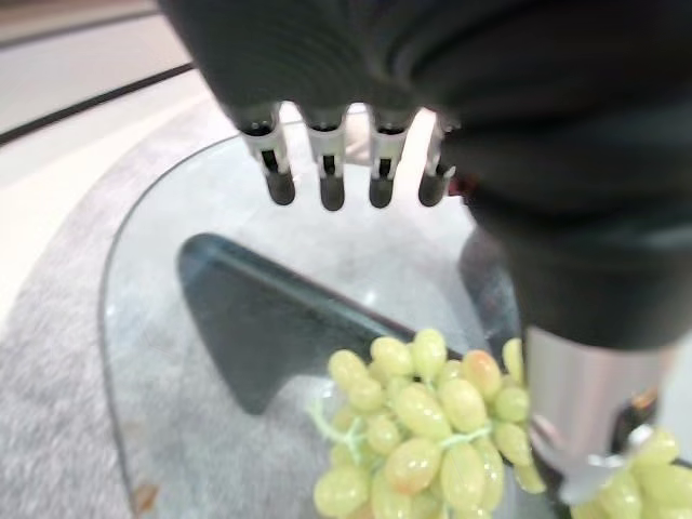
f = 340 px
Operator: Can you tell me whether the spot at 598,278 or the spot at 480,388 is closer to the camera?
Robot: the spot at 598,278
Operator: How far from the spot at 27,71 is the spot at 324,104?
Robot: 144.7 centimetres
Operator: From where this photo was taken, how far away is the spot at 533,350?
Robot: 7.0 centimetres
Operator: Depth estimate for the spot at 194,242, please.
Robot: 34.5 centimetres
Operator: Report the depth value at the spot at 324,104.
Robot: 8.1 centimetres
